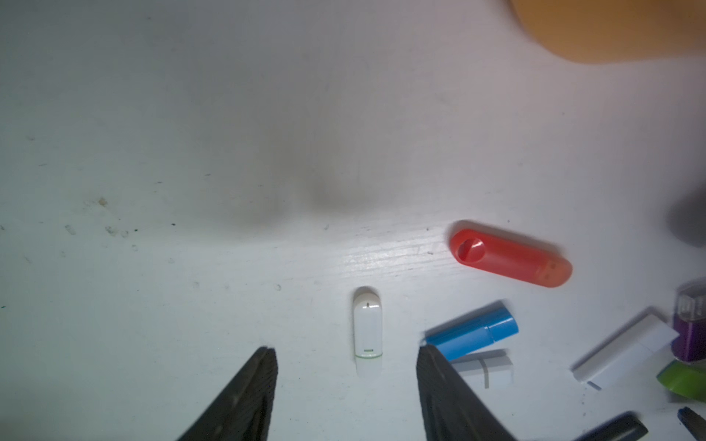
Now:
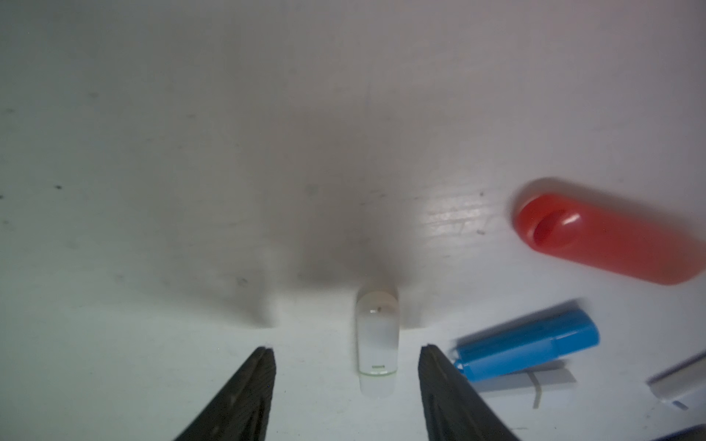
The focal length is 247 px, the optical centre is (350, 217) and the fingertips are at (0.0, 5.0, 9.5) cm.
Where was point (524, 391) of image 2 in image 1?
[476, 372]
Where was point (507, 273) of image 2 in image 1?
[451, 281]
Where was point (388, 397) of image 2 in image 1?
[377, 379]
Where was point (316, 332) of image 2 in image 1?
[324, 325]
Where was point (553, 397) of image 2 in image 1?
[497, 377]
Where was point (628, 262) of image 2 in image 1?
[519, 271]
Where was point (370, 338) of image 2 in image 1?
[363, 327]
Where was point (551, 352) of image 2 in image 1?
[487, 339]
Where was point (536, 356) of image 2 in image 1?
[478, 342]
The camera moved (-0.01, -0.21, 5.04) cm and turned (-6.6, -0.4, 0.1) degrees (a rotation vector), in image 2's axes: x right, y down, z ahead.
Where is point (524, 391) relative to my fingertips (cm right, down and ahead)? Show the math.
In image 1: (476, 372)
Lens distortion: small
Corrected for the turn = (476, 372) rotated by (6.6, 0.4, -0.1) degrees = (471, 335)
Parallax in y = 335 − 391 = -56 px
Pixels from centre = 335 − 217 = 118 px
Depth = (focal length × move down − pixels from centre × move ahead) ÷ parallax = (247 × (-0.21) − 118 × 5.04) ÷ (-56) = (-51.87 − 594.72) ÷ (-56) = -646.59 ÷ (-56) = 11.5 cm
Right of the camera ≈ 8.1 cm
Down from the camera ≈ 7.5 cm
Offset = (right, down, depth) − fingertips = (8.1, 7.5, 11.5) − (0.0, 5.0, 9.5) = (8.1, 2.5, 2.0) cm
Between the fingers? no
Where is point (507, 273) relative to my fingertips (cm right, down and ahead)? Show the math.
In image 1: (451, 281)
Lens distortion: small
Corrected for the turn = (451, 281) rotated by (6.6, 0.4, -0.1) degrees = (451, 251)
Parallax in x = 451 − 507 = -56 px
Pixels from centre = 451 − 350 = 101 px
Depth = (focal length × move right − pixels from centre × move ahead) ÷ parallax = (247 × (-0.01) − 101 × 5.04) ÷ (-56) = (-2.47 − 509.04) ÷ (-56) = -511.51 ÷ (-56) = 9.1 cm
Right of the camera ≈ 5.8 cm
Down from the camera ≈ 1.9 cm
Offset = (right, down, depth) − fingertips = (5.8, 1.9, 9.1) − (0.0, 5.0, 9.5) = (5.8, -3.1, -0.4) cm
Between the fingers? no
